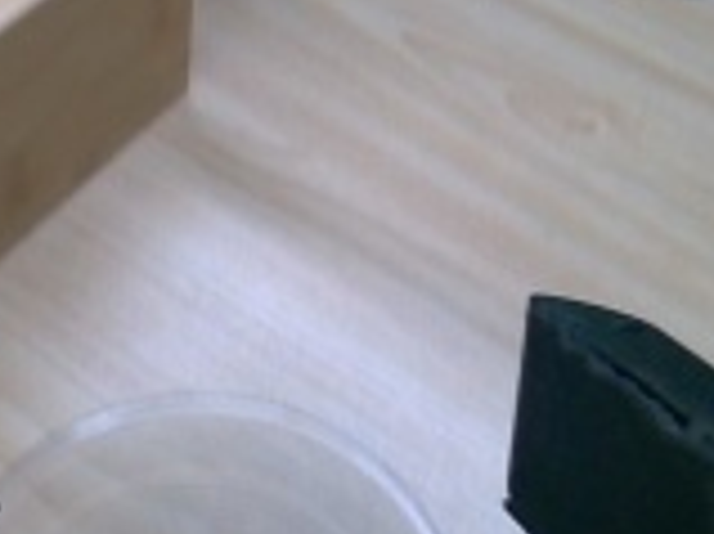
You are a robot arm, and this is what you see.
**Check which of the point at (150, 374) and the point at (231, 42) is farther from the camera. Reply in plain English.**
In this photo, of the point at (150, 374) and the point at (231, 42), the more distant one is the point at (231, 42).

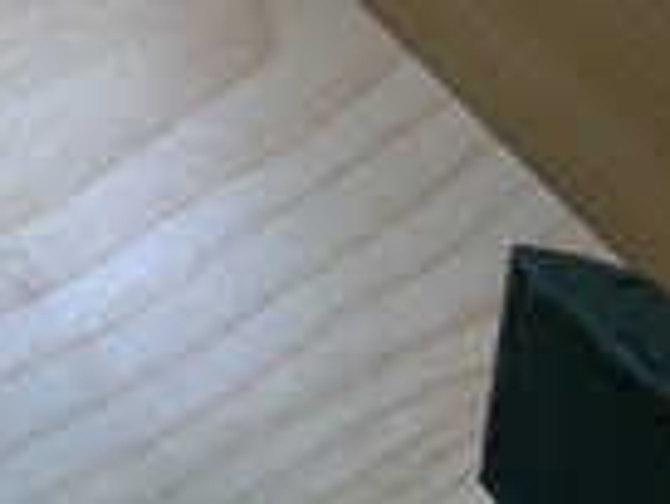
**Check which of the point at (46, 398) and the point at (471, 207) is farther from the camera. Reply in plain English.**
In this photo, of the point at (46, 398) and the point at (471, 207), the more distant one is the point at (471, 207).

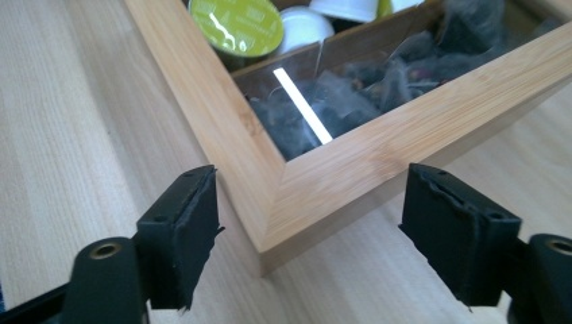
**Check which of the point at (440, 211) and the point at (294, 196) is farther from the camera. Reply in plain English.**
In this photo, of the point at (440, 211) and the point at (294, 196), the more distant one is the point at (294, 196).

